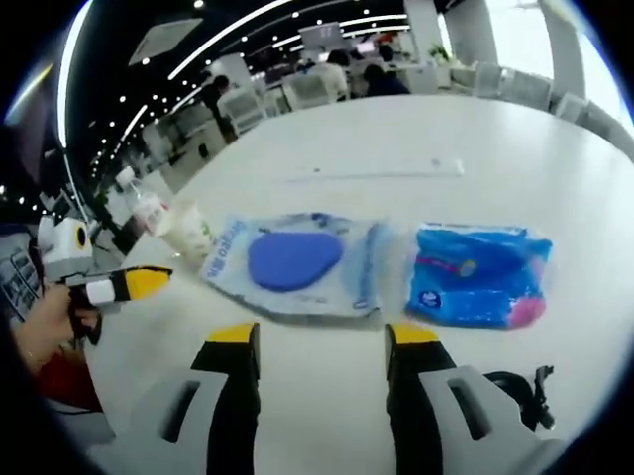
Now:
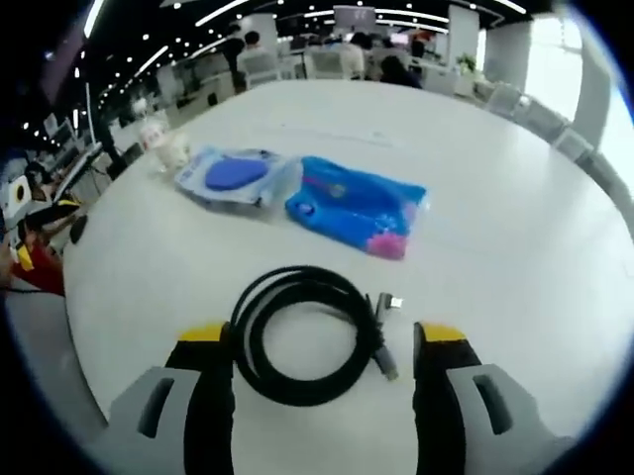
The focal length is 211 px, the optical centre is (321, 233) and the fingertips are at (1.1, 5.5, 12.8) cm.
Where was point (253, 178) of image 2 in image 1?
[328, 265]
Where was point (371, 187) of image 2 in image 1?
[501, 253]
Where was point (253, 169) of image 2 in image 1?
[322, 252]
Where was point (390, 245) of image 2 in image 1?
[529, 312]
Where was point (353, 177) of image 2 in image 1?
[479, 247]
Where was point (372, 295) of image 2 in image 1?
[529, 374]
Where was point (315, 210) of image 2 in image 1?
[441, 297]
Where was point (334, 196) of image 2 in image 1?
[463, 275]
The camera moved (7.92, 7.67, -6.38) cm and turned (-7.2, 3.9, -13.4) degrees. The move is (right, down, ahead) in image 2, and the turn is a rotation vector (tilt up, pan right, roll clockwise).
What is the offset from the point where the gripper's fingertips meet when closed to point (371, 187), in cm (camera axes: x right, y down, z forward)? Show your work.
Match in image 1: (501, 253)
Lens distortion: too large to triangulate
Depth ≈ 19.7 cm
Right of the camera ≈ 4.9 cm
Down from the camera ≈ -4.5 cm
Offset = (right, down, depth) - fingertips = (4.9, -4.5, 19.7) - (1.1, 5.5, 12.8) = (3.8, -10.0, 6.9) cm
Between the fingers? no
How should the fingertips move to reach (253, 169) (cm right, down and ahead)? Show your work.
Match in image 1: (322, 252)
Lens distortion: too large to triangulate
Depth ≈ 27.3 cm
Right of the camera ≈ -9.5 cm
Down from the camera ≈ -9.0 cm
Offset = (right, down, depth) - fingertips = (-9.5, -9.0, 27.3) - (1.1, 5.5, 12.8) = (-10.6, -14.5, 14.5) cm
Between the fingers? no
